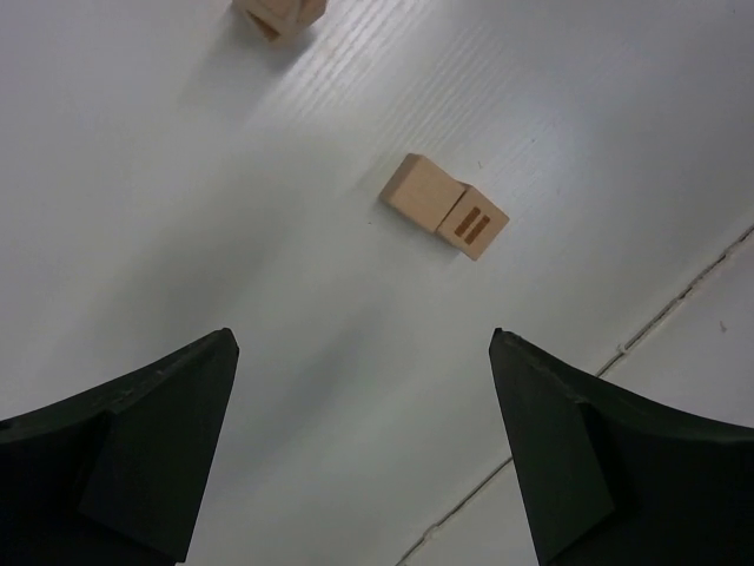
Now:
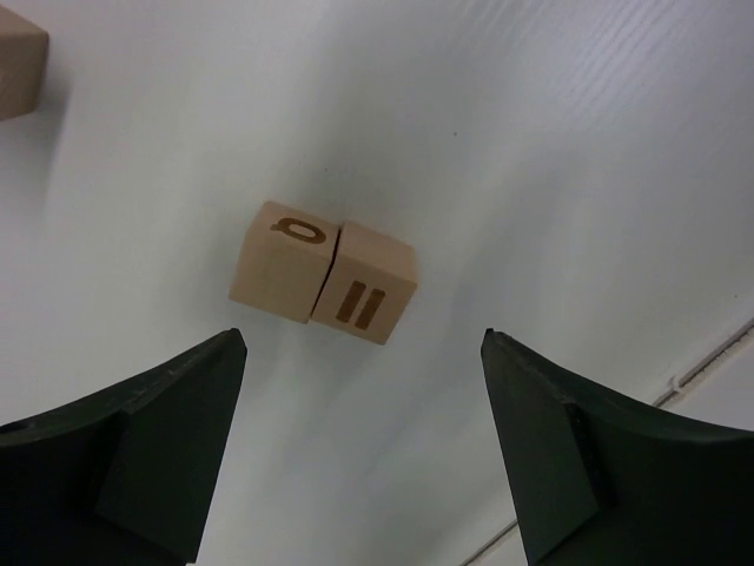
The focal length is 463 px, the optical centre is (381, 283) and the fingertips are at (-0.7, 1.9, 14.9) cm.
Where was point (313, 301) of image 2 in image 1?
[443, 217]
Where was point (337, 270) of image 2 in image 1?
[466, 197]
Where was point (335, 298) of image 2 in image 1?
[458, 217]
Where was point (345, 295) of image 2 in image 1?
[465, 216]
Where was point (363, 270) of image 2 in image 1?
[482, 200]
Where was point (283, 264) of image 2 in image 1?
[436, 184]
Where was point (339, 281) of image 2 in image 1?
[465, 205]
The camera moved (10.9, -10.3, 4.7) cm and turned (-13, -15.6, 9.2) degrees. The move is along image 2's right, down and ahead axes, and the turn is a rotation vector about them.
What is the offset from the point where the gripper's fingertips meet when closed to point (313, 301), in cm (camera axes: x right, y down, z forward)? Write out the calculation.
Same point in image 1: (443, 217)
Lens distortion: small
Without the rotation = (443, 217) rotated by (13, 15.6, -9.2) degrees = (566, 72)
Disparity in x = 566 − 313 = 253 px
Pixels from centre = 566 − 381 = 185 px
Depth = (focal length × move right − pixels from centre × move ahead) ÷ disparity = (463 × 10.9 − 185 × 4.7) ÷ 253 = (5046.7 − 869.5) ÷ 253 = 4177.2 ÷ 253 = 16.5 cm
Right of the camera = (x − centre x) × depth ÷ focal length = (313 − 381) × 16.5 ÷ 463 = -2.4 cm
Down from the camera = (y − centre y) × depth ÷ focal length = (301 − 283) × 16.5 ÷ 463 = 0.6 cm
From the fingertips = (right, down, depth) − fingertips = (-2.4, 0.6, 16.5) − (-0.7, 1.9, 14.9) = (-1.7, -1.3, 1.6) cm
Is that point where the fingertips would close? no
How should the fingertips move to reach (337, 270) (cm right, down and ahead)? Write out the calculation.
Same point in image 1: (466, 197)
Lens distortion: small
Without the rotation = (466, 197) rotated by (13, 15.6, -9.2) degrees = (592, 41)
Disparity in x = 592 − 337 = 255 px
Pixels from centre = 592 − 381 = 211 px
Depth = (focal length × move right − pixels from centre × move ahead) ÷ disparity = (463 × 10.9 − 211 × 4.7) ÷ 255 = (5046.7 − 991.7) ÷ 255 = 4055 ÷ 255 = 15.9 cm
Right of the camera = (x − centre x) × depth ÷ focal length = (337 − 381) × 15.9 ÷ 463 = -1.5 cm
Down from the camera = (y − centre y) × depth ÷ focal length = (270 − 283) × 15.9 ÷ 463 = -0.4 cm
From the fingertips = (right, down, depth) − fingertips = (-1.5, -0.4, 15.9) − (-0.7, 1.9, 14.9) = (-0.8, -2.3, 1.0) cm
Is that point where the fingertips would close? no
